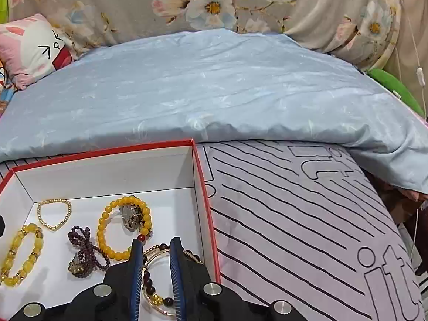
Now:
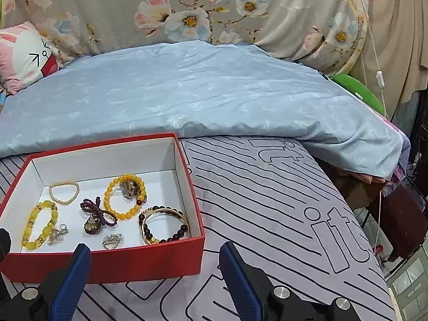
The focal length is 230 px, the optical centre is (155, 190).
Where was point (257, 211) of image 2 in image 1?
[300, 254]
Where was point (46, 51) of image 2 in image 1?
[58, 43]
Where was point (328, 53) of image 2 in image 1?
[361, 45]
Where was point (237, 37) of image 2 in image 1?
[265, 25]
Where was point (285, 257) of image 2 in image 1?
out of view
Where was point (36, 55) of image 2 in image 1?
[47, 47]
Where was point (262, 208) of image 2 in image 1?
[306, 249]
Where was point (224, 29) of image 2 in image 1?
[250, 16]
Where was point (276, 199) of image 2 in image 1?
[324, 235]
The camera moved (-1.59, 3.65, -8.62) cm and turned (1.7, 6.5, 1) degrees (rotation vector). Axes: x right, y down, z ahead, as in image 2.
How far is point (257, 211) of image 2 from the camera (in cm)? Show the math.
In image 1: (300, 254)
Lens distortion: too large to triangulate
Depth ≈ 27.7 cm
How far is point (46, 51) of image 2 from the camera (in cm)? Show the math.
In image 1: (58, 43)
Lens distortion: too large to triangulate
Depth ≈ 85.6 cm
